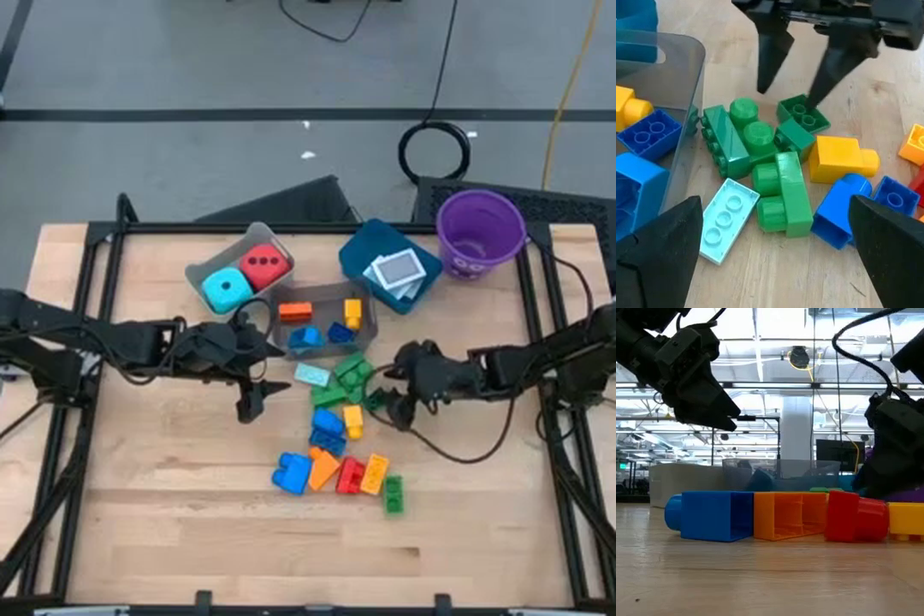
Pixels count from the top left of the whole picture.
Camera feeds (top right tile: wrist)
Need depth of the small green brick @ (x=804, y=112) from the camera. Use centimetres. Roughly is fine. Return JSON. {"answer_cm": 29}
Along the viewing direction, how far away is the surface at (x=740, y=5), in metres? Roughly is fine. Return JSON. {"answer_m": 0.29}
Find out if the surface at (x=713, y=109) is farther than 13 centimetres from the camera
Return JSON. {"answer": true}
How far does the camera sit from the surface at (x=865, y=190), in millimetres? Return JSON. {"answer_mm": 238}
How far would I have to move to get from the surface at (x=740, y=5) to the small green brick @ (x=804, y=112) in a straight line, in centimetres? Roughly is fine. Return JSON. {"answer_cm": 13}
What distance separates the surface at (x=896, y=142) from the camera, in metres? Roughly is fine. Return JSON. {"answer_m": 0.31}
